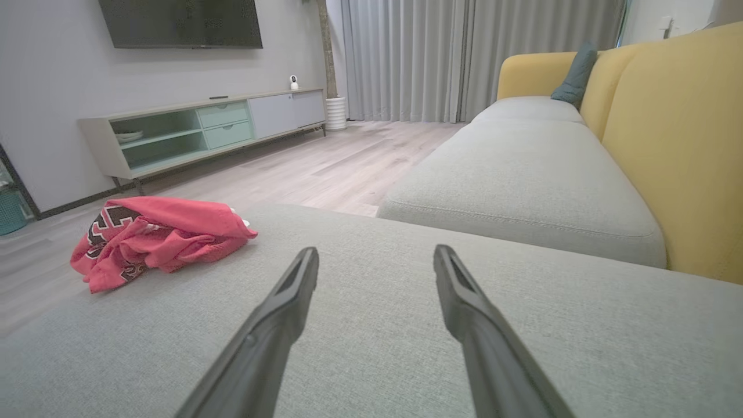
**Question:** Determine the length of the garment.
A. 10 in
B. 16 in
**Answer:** A

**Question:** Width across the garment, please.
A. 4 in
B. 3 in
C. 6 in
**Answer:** A

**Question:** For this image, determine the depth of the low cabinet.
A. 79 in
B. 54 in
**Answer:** A

